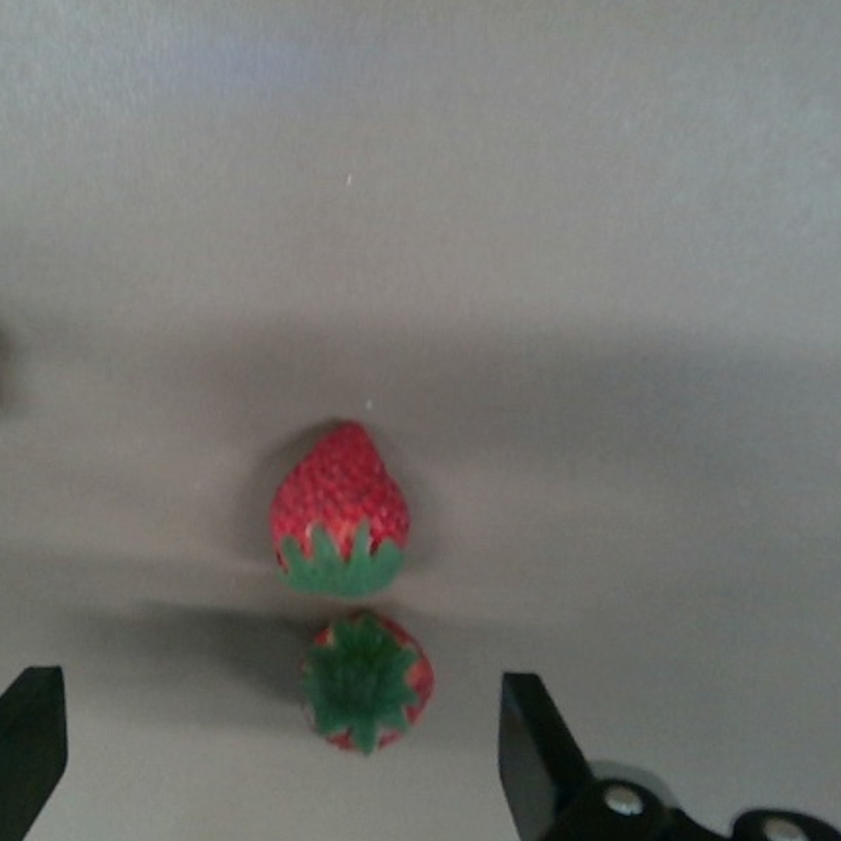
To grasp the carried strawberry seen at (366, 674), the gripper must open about 1.2 inches.
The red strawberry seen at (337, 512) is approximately 1.2 inches in width.
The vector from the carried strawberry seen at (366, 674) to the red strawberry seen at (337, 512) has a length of 1.6 inches.
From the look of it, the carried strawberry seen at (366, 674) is 6.9 inches from the camera.
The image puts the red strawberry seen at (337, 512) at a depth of 6.4 inches.
